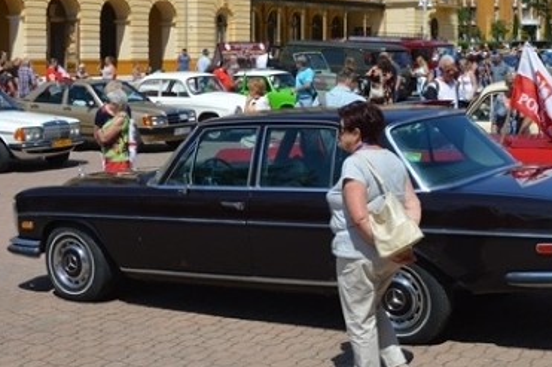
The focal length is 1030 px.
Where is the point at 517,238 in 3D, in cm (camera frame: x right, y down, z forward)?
(155, 36, 661)

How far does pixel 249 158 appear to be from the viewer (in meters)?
7.78

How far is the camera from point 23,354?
24.3ft

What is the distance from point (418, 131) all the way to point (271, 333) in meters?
1.81

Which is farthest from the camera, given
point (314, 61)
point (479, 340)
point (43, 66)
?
point (43, 66)

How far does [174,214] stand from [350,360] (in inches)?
76.3

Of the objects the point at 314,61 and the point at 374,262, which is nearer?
the point at 374,262

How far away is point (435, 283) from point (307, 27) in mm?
65927

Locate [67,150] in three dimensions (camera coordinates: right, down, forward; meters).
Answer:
(-3.73, -0.61, 19.06)

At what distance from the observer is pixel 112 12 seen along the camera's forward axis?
51.6 meters

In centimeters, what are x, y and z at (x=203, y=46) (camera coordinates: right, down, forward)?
(-379, -714, 5397)

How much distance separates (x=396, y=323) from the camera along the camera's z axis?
23.5 feet

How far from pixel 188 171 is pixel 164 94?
1804 centimetres

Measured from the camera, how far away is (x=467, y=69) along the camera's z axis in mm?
24714

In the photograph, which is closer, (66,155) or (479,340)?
(479,340)

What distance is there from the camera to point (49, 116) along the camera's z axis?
1956 cm

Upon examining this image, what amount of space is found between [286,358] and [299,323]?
0.91 m

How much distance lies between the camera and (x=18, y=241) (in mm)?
9102

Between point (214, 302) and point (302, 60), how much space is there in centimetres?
2742

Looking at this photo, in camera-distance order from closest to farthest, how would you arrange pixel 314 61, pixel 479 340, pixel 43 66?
pixel 479 340 < pixel 314 61 < pixel 43 66

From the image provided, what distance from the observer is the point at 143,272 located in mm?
8369

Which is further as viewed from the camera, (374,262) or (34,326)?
(34,326)

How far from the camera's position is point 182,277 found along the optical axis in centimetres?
815
